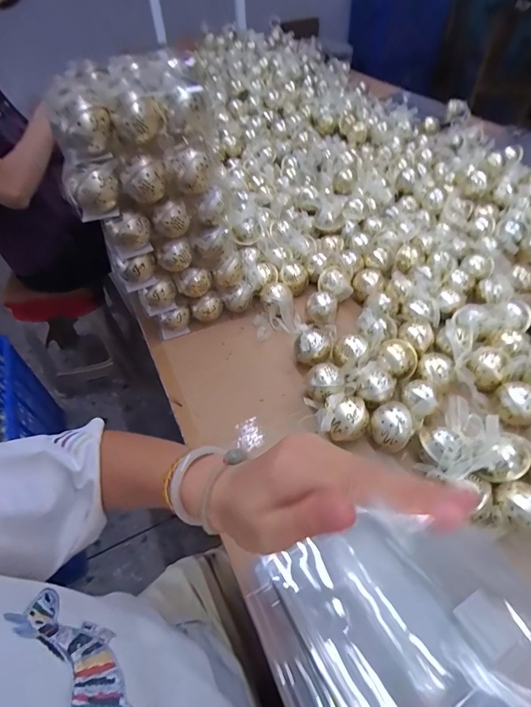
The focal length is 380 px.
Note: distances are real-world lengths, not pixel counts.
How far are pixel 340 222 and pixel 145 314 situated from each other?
399mm

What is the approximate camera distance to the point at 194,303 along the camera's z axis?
23.99 inches

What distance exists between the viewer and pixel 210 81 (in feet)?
3.802

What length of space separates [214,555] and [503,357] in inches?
20.81

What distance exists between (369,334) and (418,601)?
0.330m

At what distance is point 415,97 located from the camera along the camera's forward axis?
131.1 centimetres

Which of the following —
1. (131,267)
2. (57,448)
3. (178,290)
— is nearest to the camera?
(57,448)

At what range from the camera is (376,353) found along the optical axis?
530 mm

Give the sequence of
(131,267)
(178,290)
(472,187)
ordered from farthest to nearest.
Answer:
(472,187)
(178,290)
(131,267)

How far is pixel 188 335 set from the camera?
63.6 centimetres

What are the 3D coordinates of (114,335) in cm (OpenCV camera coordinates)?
(-56.5, -6.6, 140.7)

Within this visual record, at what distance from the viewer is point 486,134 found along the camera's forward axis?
997mm

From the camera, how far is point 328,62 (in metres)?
1.340

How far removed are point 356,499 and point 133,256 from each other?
1.455ft

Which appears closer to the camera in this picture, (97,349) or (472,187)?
(472,187)

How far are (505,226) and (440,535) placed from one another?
604 millimetres

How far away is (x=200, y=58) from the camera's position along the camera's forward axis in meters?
1.181

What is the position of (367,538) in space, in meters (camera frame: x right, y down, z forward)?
(0.106, 0.192, 0.390)

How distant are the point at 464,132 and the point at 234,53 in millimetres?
700

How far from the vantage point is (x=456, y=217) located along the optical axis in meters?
0.747

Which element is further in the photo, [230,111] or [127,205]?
[230,111]

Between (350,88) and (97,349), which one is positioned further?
(97,349)

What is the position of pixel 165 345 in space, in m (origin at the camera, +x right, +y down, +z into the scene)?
(-0.164, -0.014, 0.619)
